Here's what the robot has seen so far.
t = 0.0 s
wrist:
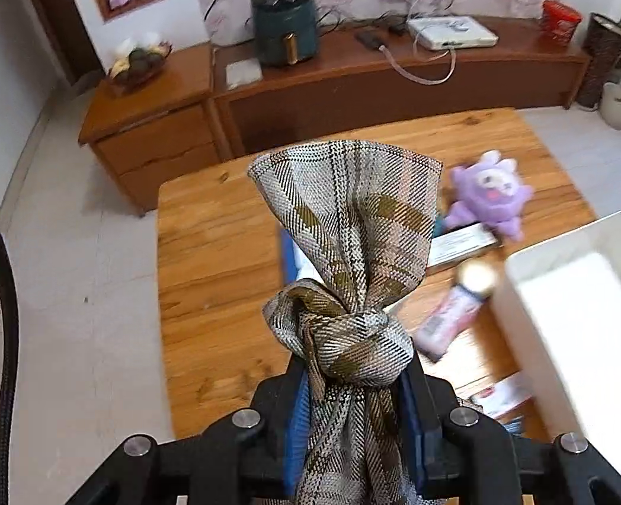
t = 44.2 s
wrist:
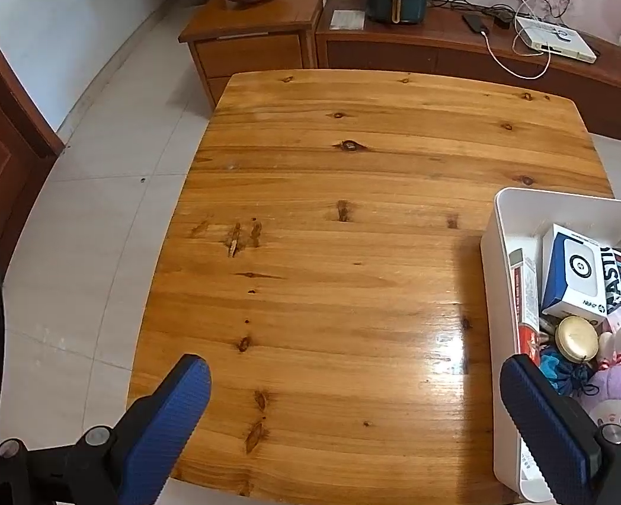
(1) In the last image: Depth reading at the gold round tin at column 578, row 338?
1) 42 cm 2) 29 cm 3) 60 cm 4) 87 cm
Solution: 2)
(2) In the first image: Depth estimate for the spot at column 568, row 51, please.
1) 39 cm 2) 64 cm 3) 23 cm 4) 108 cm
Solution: 4)
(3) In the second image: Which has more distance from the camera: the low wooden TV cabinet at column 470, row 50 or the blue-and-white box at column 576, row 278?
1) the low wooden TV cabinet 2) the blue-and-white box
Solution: 1)
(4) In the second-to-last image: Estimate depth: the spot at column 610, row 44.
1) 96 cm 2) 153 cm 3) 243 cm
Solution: 1)
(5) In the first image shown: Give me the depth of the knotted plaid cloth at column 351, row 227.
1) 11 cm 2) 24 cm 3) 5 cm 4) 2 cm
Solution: 1)
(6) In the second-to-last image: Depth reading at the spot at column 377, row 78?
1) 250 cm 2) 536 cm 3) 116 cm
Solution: 3)
